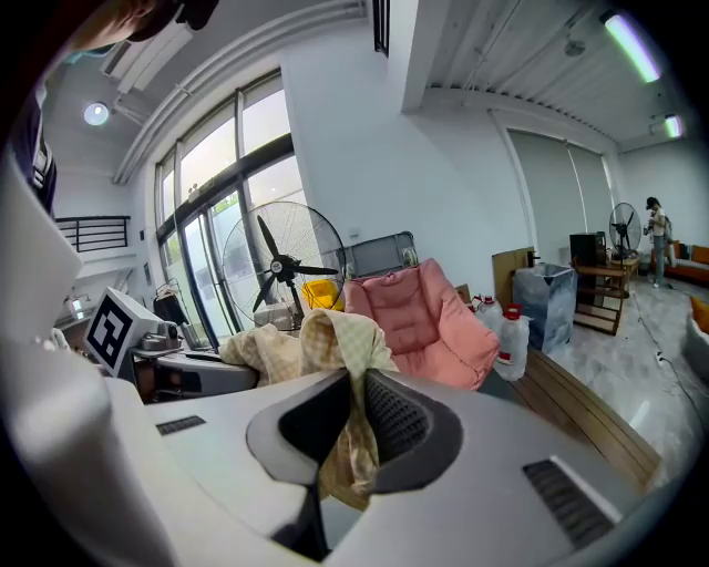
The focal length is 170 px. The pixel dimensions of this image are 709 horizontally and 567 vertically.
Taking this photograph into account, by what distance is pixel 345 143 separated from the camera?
1.440 meters

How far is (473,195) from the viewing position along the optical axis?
1.428 meters

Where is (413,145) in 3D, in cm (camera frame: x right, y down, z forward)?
(58.5, -142.5, 139.0)

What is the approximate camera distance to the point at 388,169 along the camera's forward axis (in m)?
1.465

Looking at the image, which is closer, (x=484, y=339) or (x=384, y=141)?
(x=484, y=339)

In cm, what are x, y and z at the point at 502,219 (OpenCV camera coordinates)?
(159.4, -70.5, 143.2)

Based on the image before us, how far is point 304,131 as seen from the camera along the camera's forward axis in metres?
1.440

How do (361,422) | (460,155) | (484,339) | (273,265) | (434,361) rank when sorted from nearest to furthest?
(361,422)
(484,339)
(434,361)
(273,265)
(460,155)

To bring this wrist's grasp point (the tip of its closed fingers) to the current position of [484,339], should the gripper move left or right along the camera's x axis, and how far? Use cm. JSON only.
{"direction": "right", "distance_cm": 51.5}

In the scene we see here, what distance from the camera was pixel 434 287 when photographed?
969 mm

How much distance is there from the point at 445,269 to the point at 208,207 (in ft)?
11.346

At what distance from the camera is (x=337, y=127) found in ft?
4.622

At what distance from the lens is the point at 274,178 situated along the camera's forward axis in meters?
1.911

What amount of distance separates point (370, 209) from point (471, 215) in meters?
1.052

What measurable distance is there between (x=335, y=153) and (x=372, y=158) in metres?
0.395

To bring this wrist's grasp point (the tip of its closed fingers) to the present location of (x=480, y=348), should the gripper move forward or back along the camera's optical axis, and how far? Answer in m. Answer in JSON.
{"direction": "forward", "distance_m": 0.453}

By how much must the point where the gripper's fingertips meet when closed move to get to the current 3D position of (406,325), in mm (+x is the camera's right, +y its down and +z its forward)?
(314, 203, 903)

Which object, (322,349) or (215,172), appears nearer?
(322,349)

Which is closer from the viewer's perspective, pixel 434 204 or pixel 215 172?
pixel 434 204

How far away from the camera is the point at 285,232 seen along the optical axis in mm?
1104

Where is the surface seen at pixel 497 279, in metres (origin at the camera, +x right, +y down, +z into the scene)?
(1.550, -0.049, 1.528)

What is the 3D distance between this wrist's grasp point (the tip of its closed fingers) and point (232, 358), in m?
0.130

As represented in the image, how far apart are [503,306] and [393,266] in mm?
1426

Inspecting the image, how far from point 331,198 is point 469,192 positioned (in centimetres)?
142.6

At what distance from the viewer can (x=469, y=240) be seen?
59.74 inches

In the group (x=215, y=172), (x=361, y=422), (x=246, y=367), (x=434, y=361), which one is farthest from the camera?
(x=215, y=172)

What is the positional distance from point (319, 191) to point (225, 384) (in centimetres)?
179.2
